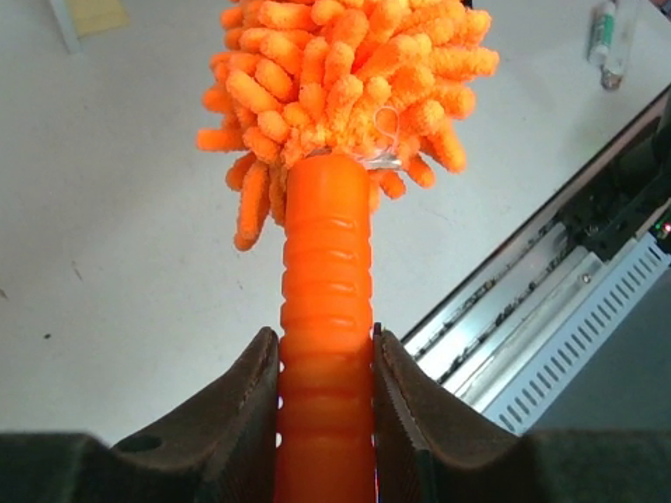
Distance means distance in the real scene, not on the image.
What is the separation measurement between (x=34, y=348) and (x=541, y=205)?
477mm

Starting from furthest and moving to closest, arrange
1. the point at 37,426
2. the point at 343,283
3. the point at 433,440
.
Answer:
1. the point at 37,426
2. the point at 343,283
3. the point at 433,440

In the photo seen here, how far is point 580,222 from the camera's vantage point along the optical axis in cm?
55.4

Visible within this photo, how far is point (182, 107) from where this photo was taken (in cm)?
51.1

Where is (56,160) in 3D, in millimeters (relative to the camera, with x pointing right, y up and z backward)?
(-238, 77, -468)

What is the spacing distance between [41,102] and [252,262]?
0.233m

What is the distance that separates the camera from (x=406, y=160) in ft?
0.536

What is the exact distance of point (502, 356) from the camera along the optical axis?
49.3 cm

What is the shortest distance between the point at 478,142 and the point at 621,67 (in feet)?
0.700

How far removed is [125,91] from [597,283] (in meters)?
0.483

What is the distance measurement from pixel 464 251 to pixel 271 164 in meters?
0.389

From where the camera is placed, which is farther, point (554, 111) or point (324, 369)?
point (554, 111)

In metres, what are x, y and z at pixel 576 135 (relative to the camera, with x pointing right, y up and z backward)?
(0.260, 0.125, -0.599)

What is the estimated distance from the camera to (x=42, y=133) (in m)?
0.474

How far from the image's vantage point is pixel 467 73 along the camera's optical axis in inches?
6.27

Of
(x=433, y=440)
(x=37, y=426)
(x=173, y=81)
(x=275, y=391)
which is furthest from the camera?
(x=173, y=81)

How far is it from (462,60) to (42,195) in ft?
1.341

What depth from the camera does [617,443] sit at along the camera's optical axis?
0.034 meters

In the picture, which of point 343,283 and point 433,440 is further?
point 343,283

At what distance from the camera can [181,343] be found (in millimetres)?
439

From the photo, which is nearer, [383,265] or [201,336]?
[201,336]

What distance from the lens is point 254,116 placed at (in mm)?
159

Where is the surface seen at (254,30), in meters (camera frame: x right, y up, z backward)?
(-0.023, 0.062, -0.158)
